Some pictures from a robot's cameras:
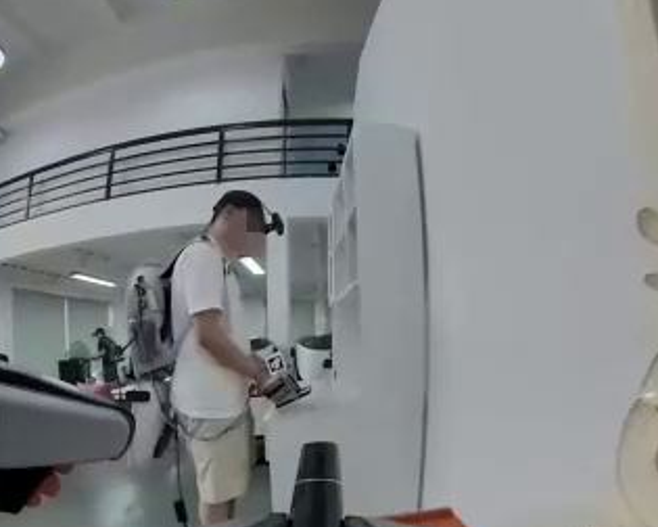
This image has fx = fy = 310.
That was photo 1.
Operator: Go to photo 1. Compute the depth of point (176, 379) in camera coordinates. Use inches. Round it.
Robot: 38 inches
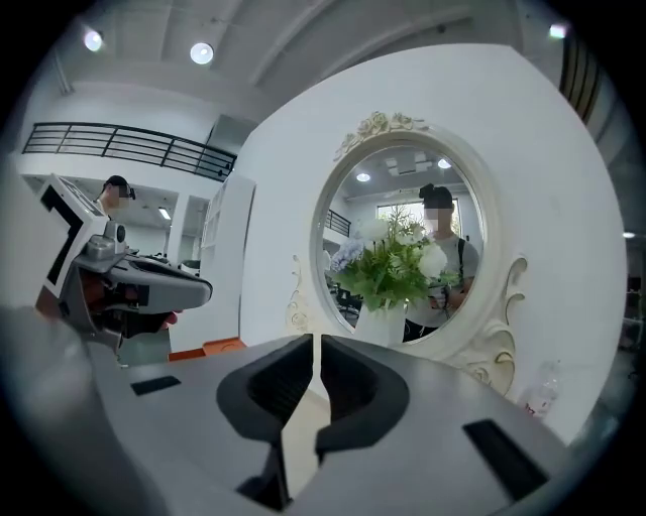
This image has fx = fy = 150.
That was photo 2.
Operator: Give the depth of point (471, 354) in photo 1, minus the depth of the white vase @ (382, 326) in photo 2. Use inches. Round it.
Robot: 20 inches
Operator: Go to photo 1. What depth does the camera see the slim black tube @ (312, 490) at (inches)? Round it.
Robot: 4 inches
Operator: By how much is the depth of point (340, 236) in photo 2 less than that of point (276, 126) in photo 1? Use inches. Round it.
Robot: 128 inches
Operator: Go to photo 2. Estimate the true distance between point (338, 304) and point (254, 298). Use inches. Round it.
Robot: 30 inches
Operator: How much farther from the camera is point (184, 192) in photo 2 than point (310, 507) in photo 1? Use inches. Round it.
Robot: 81 inches
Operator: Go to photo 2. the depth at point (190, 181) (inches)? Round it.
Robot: 87 inches
